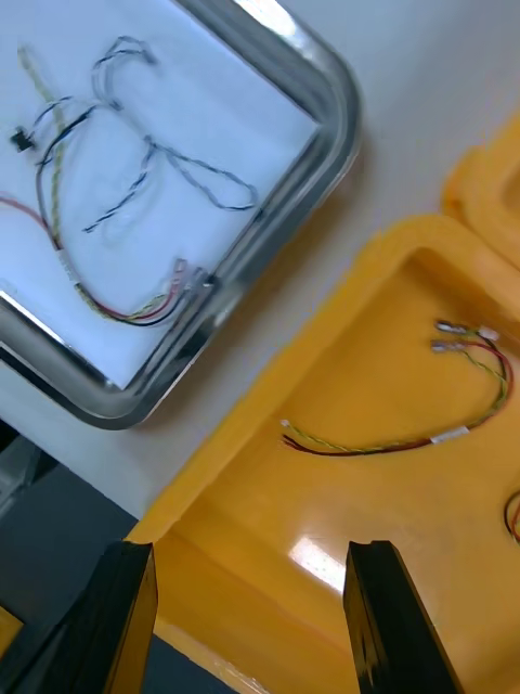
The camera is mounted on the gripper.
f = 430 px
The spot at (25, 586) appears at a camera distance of 1.374 m.
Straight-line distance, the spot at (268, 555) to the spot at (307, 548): 0.032 m.
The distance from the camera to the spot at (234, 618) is 0.313 m.
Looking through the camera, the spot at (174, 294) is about 0.277 m away.
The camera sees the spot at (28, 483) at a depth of 0.627 m.
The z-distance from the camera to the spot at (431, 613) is 0.326 m.
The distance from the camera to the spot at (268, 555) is 0.331 m.
